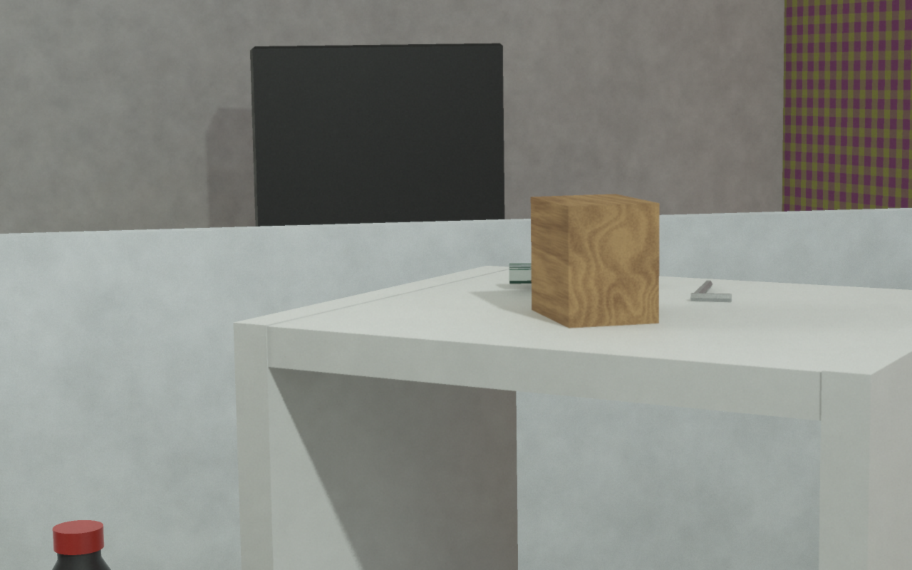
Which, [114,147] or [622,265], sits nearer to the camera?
[622,265]

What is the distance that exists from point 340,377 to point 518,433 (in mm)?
526

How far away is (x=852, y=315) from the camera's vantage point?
0.685 meters

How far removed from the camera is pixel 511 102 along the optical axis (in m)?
3.605

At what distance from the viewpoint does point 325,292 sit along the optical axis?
1.205m

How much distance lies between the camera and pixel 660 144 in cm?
377.6

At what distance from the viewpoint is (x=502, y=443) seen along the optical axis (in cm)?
86.3

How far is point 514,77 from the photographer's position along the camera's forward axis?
141.80 inches

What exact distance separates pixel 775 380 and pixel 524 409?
0.675 metres

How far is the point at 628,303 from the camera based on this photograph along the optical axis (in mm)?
666

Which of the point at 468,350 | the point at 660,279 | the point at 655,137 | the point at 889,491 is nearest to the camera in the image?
the point at 889,491

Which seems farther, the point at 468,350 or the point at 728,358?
the point at 468,350

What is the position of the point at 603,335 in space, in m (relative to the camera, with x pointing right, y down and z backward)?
(0.058, 0.020, -0.642)

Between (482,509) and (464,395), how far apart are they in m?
0.065

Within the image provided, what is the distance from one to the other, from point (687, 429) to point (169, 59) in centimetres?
222.6

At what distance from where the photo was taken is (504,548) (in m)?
0.870

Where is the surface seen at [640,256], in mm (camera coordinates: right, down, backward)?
(75, -12, -665)

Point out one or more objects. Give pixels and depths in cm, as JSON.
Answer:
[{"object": "block", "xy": [595, 260], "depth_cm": 66.1}]
